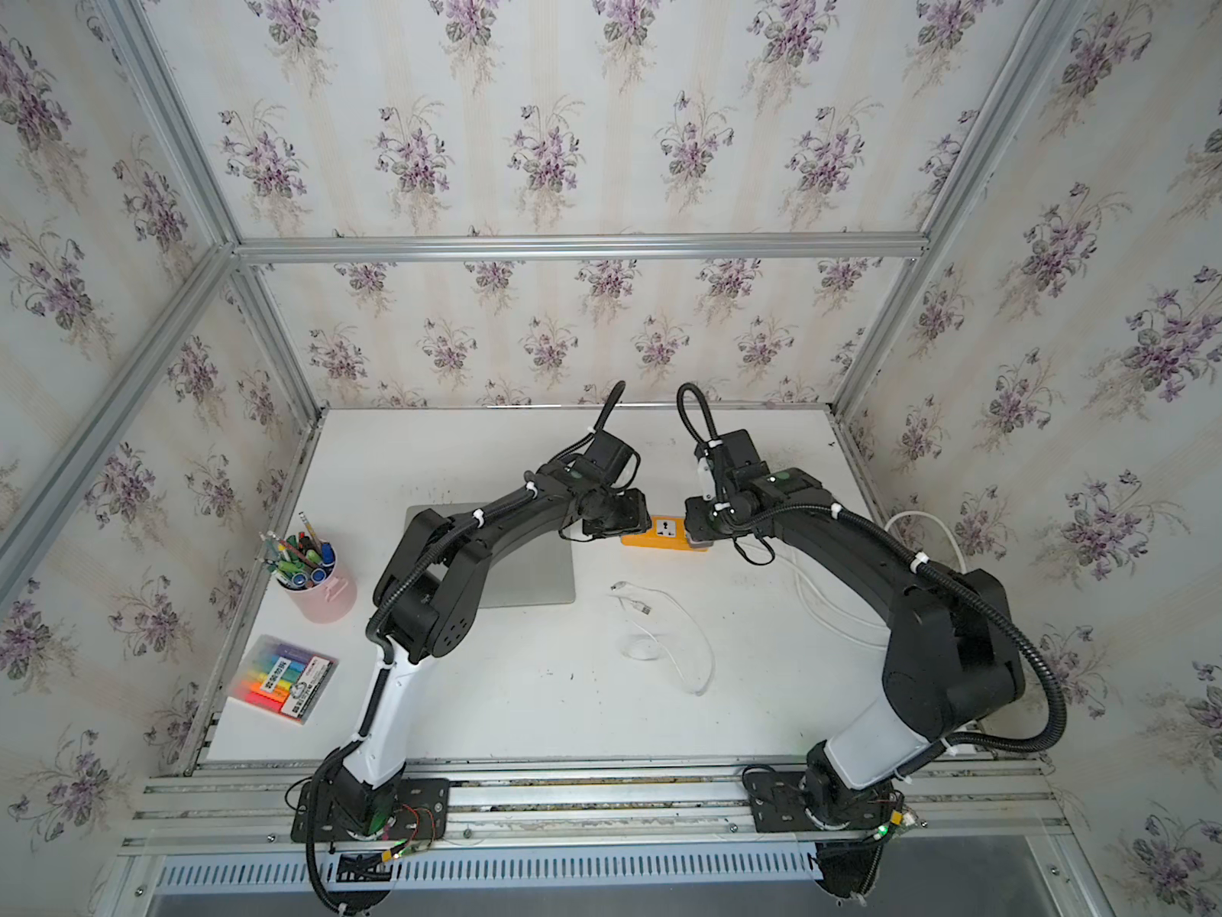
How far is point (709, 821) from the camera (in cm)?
73.3
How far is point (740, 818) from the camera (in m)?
0.738
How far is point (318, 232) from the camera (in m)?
0.953
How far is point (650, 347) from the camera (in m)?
1.166
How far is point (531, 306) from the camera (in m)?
1.083
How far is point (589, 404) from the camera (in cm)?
125.4
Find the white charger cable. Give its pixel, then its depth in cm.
(649, 609), 92.3 cm
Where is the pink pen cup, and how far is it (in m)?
(306, 566), 0.838 m
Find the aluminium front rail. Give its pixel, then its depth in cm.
(496, 805), 75.3 cm
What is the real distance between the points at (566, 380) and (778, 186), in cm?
53.1
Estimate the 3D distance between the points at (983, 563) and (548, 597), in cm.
69.9
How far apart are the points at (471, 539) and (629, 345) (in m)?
0.715
